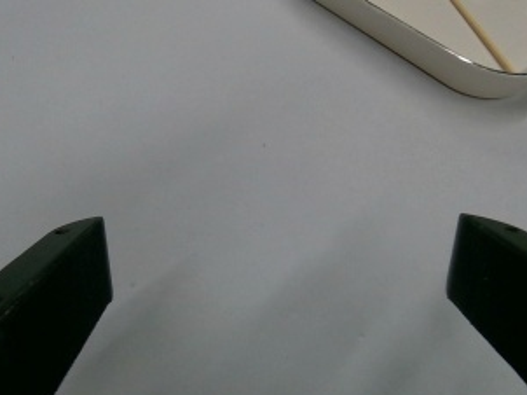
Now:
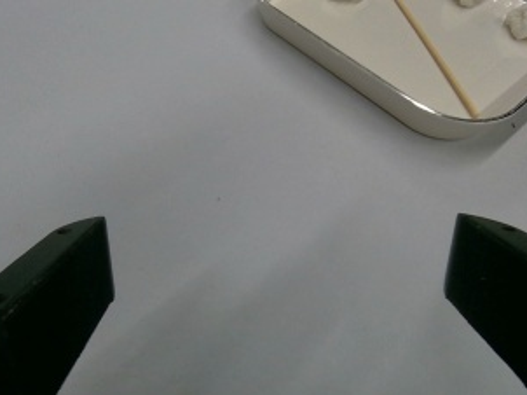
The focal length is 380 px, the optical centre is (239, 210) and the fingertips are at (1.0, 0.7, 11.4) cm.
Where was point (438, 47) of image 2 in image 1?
[473, 15]
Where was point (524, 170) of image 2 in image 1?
out of view
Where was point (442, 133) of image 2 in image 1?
[482, 92]
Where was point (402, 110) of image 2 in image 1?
[443, 69]
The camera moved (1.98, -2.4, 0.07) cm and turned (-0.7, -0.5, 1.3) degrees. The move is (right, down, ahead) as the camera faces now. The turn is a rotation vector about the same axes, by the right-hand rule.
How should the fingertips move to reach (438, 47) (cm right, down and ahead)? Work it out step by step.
Match in image 1: (473, 15)
Lens distortion: small
Corrected for the turn = (473, 15) rotated by (0.7, 0.5, -1.3) degrees = (475, 3)
Disparity in y = 3 - 47 = -44 px
Pixels from centre = 3 - 210 = -207 px
Depth = (focal length × move down - pixels from centre × move ahead) / disparity = (380 × (-2.4) - (-207) × 0.07) / (-44) = (-912 - (-14.49)) / (-44) = -897.51 / (-44) = 20.4 cm
Right of the camera = (x - centre x) × depth / focal length = (438 - 239) × 20.4 / 380 = 10.7 cm
Down from the camera = (y - centre y) × depth / focal length = (47 - 210) × 20.4 / 380 = -8.8 cm
Offset = (right, down, depth) - fingertips = (10.7, -8.8, 20.4) - (1.0, 0.7, 11.4) = (9.7, -9.5, 9.0) cm
Would closing now pinch that exact spot? no
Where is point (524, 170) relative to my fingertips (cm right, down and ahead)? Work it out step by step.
Match in image 1: out of view, so can't triangulate
Depth ≈ 16.3 cm
Right of the camera ≈ 12.4 cm
Down from the camera ≈ -1.7 cm
Offset = (right, down, depth) - fingertips = (12.4, -1.7, 16.3) - (1.0, 0.7, 11.4) = (11.4, -2.4, 4.9) cm
Would closing now pinch that exact spot? no
